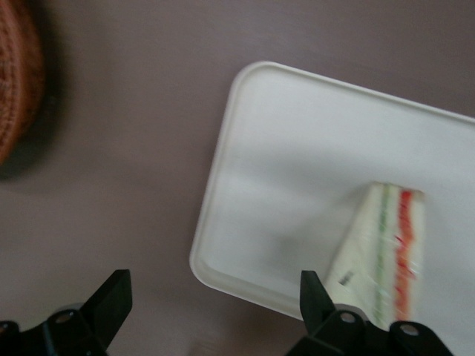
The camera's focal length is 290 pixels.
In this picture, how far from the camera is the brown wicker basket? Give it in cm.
approximately 27.5 cm
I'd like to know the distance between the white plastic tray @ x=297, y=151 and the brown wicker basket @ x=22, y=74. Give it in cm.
approximately 28.0 cm
